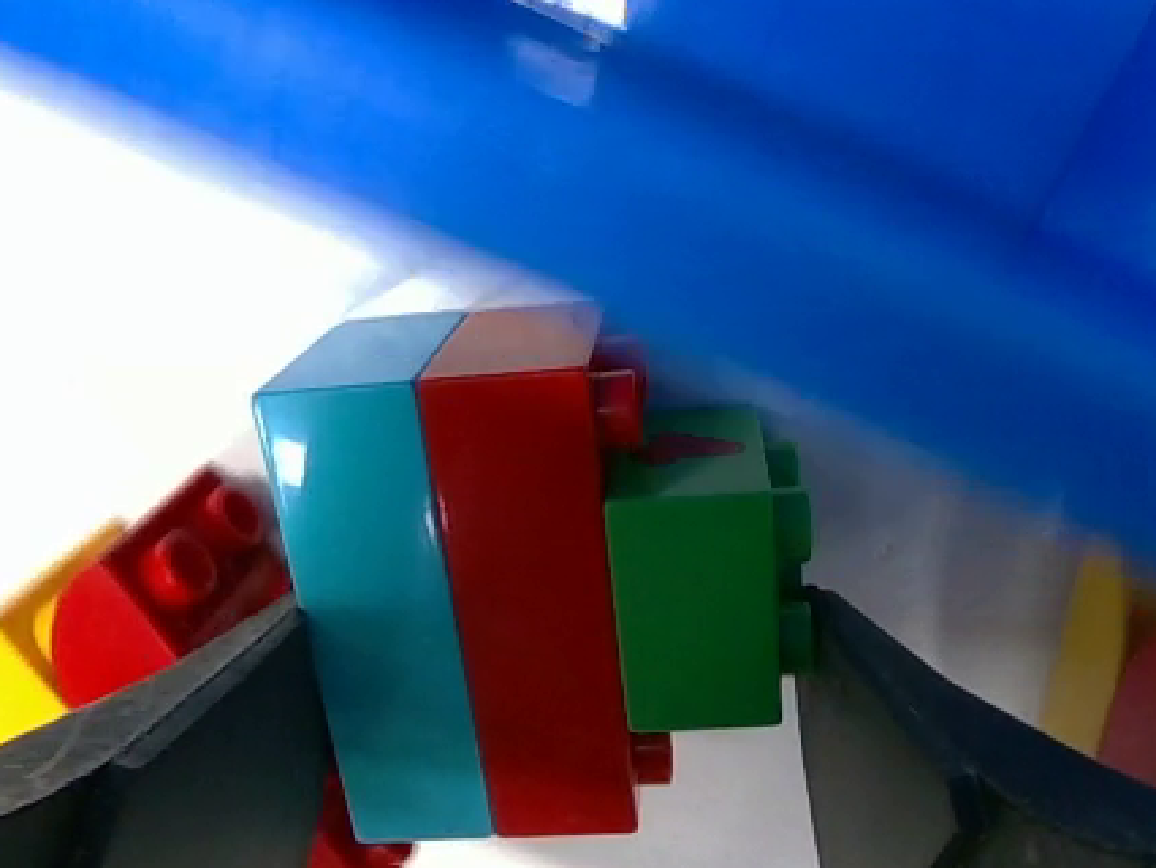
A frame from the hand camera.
Would shifting the green brick at (698, 573) to the left, in the camera's view, reduce its clearance from the teal brick at (364, 581)?
yes

To slide the teal brick at (364, 581) to the nearest side edge of the photo, which way should it move, left or right?
left

